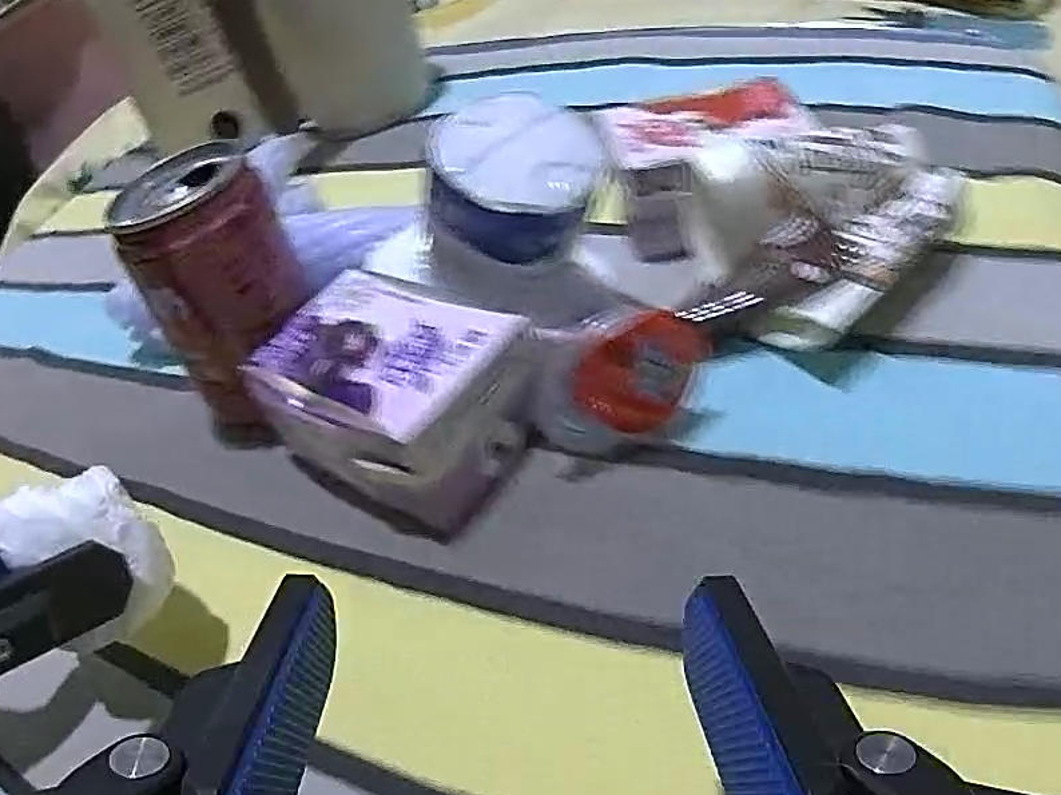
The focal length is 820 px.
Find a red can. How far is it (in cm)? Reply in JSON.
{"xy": [198, 233], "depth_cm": 21.7}
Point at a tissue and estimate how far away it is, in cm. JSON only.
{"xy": [35, 523], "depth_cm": 16.7}
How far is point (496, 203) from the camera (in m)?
0.208
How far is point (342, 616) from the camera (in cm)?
20.2
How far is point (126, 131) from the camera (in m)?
0.786
